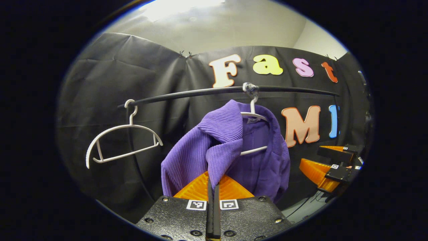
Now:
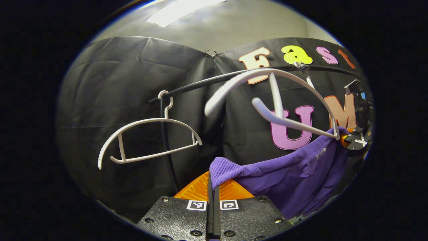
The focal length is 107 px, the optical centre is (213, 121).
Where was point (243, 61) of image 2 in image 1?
[213, 66]
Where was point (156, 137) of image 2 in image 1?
[123, 136]
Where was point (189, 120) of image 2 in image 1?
[152, 121]
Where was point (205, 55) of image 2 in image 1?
[178, 56]
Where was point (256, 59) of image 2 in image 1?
[226, 65]
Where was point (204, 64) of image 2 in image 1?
[175, 66]
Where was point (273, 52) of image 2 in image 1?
[244, 59]
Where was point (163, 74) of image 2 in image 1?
[134, 75]
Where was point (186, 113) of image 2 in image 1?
[150, 115]
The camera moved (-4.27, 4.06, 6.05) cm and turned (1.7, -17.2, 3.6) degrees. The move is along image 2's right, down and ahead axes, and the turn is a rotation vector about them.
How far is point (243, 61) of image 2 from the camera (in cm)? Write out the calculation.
Same point in image 1: (213, 66)
Lens distortion: too large to triangulate
Estimated depth ≈ 69.8 cm
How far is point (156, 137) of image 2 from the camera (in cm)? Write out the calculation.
Same point in image 1: (123, 136)
Lens distortion: too large to triangulate
Estimated depth ≈ 44.7 cm
